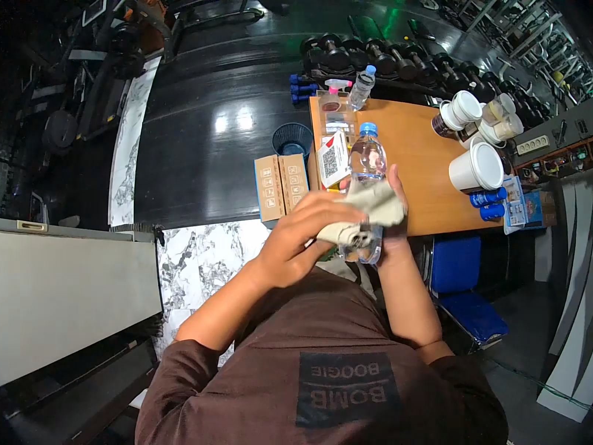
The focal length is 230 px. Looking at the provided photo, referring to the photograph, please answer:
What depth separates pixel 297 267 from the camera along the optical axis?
0.863ft

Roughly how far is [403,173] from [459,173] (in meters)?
0.281

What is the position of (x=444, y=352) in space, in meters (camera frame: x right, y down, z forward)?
(0.266, 0.231, 0.295)

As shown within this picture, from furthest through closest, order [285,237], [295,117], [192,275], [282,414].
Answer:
1. [295,117]
2. [192,275]
3. [285,237]
4. [282,414]

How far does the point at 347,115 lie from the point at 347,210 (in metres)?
0.692

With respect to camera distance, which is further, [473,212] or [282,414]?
[473,212]

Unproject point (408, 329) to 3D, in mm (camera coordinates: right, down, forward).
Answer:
(206, 195, 349)

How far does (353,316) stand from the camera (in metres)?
0.345

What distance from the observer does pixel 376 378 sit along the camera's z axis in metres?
0.206

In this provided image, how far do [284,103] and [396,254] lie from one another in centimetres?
165.0

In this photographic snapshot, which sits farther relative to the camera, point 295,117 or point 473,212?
point 295,117

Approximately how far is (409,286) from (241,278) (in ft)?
0.906

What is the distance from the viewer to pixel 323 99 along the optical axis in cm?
75.1

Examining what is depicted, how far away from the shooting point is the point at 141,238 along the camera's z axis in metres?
1.288

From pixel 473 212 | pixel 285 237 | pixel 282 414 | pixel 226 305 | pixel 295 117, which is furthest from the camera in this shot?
pixel 295 117

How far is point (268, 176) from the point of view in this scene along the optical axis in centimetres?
120.4

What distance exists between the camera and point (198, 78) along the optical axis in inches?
64.43

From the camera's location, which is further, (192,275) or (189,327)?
(192,275)

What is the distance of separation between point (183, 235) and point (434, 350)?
1.637m

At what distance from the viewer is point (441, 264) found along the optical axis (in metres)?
1.071

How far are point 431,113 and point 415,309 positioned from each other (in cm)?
94.9

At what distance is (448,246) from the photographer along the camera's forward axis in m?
1.083

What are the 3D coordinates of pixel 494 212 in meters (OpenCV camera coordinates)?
(0.880, -0.059, 0.729)
